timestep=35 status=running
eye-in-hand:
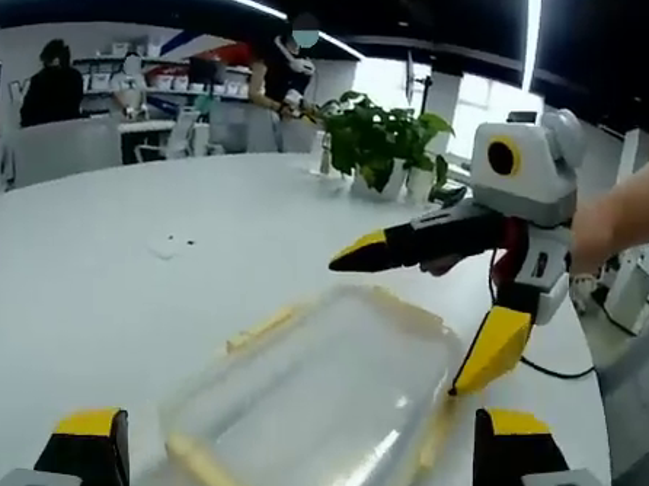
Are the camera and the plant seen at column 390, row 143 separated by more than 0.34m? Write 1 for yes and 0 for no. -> 1
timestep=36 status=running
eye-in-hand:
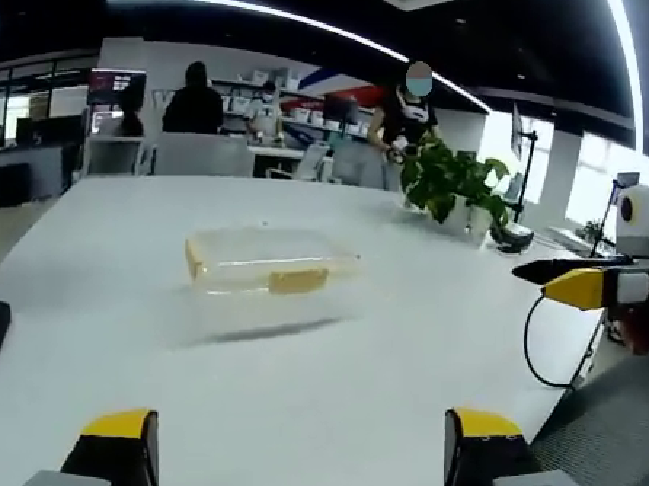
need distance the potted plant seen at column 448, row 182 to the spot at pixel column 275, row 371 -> ~0.75m
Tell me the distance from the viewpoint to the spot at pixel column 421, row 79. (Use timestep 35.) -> ~2.09m
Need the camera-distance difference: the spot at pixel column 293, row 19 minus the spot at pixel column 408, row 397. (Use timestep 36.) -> ~3.27m
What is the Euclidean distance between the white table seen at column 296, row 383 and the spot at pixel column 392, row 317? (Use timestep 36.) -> ~0.17m
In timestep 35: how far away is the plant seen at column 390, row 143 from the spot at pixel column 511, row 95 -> ~5.44m
